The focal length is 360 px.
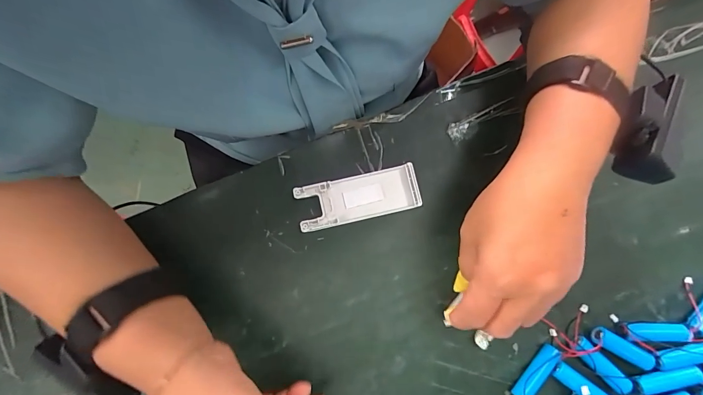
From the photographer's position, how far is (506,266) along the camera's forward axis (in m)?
0.224

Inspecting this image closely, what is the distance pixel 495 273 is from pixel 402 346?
4.78 inches

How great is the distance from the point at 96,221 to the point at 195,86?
12.0 centimetres

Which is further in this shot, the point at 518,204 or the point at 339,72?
the point at 339,72

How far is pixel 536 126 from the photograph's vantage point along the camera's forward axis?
9.59 inches

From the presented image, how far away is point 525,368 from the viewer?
0.985 ft

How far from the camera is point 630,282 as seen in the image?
313 mm

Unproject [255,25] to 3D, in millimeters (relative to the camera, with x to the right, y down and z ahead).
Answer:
(-69, -123, 258)

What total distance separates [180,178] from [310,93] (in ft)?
2.924

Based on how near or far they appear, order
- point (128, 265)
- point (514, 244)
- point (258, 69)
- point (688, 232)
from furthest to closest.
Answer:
point (688, 232), point (258, 69), point (128, 265), point (514, 244)

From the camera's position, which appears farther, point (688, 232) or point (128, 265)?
point (688, 232)

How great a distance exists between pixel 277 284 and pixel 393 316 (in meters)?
0.103

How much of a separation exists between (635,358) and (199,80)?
1.332 ft

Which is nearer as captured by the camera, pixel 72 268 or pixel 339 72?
pixel 72 268

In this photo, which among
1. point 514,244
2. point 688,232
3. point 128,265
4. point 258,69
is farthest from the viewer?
point 688,232

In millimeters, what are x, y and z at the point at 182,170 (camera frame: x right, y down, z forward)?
(-503, -82, 1079)

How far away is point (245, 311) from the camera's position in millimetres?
309

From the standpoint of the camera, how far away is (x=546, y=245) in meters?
0.222

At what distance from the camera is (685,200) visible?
12.76 inches

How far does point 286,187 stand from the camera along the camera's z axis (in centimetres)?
32.7

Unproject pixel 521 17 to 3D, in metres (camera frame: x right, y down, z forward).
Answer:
(0.388, -0.411, 0.825)

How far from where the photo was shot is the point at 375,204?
32.3cm

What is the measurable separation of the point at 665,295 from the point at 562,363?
111 mm
